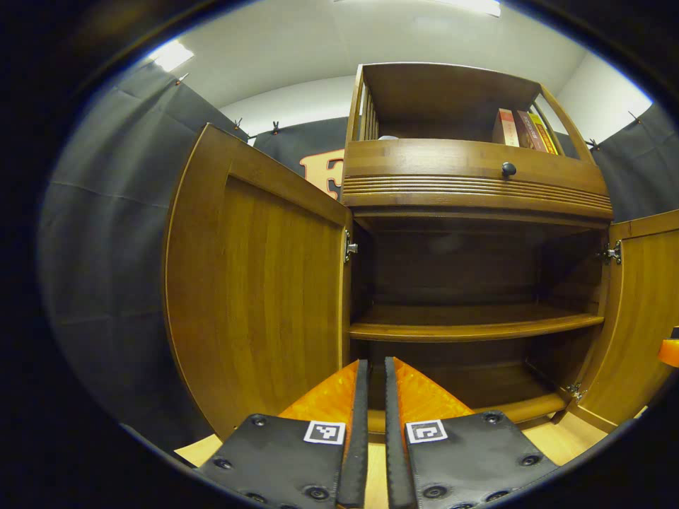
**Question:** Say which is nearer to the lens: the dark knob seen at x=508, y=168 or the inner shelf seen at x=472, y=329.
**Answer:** the dark knob

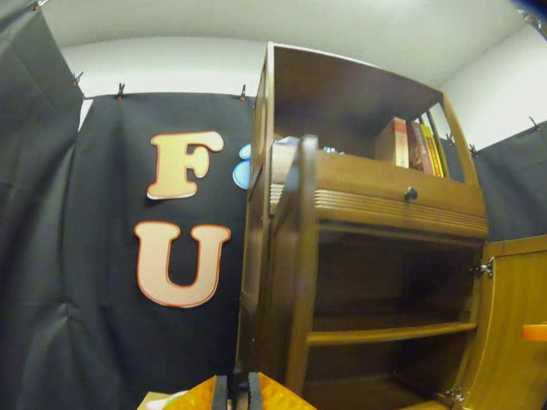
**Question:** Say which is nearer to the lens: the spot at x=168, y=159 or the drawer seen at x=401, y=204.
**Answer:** the drawer seen at x=401, y=204

